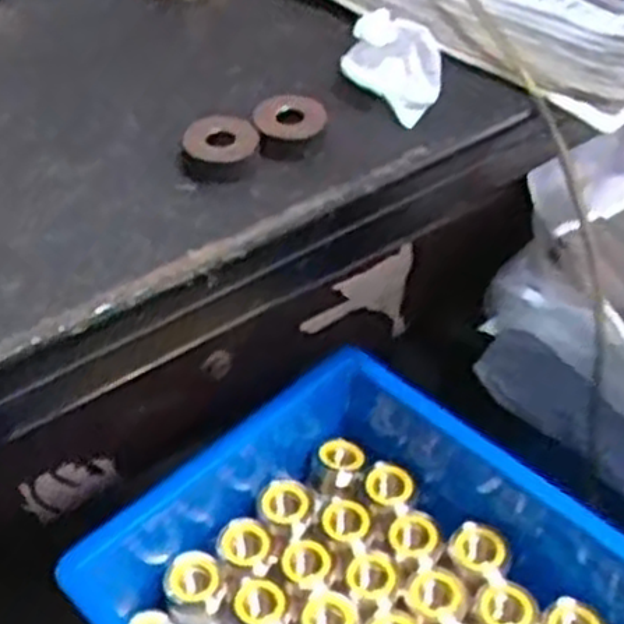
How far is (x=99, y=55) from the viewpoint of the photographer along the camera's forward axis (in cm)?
61.6

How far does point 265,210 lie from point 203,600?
0.27m

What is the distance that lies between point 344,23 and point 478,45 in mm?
93

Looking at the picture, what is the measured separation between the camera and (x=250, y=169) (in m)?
0.49

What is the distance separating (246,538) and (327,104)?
0.29 metres

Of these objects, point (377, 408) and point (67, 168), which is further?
point (377, 408)

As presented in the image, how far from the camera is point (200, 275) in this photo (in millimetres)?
453

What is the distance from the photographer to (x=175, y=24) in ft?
2.09

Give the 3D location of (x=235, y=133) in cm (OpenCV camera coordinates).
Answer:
(-4.1, -9.4, 49.9)

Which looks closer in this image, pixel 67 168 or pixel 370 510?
pixel 67 168

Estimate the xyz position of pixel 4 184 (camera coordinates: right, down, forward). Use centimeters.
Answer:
(-16.6, -6.9, 50.3)

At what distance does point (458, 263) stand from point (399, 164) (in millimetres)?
423

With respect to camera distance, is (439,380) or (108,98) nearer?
(108,98)

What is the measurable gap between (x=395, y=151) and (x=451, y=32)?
10.0cm

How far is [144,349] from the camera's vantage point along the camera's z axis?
47.3cm

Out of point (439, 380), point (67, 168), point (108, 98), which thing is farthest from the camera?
point (439, 380)

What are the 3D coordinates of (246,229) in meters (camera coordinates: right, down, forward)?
(-0.032, -0.040, 0.463)

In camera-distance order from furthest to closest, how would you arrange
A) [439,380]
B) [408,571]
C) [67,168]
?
[439,380], [408,571], [67,168]

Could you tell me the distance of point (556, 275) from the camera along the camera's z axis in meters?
0.65

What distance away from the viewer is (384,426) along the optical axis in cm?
67.9

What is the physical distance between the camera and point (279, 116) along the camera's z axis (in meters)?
0.51

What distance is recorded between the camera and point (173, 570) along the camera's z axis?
1.967ft

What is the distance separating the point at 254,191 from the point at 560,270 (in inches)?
10.02
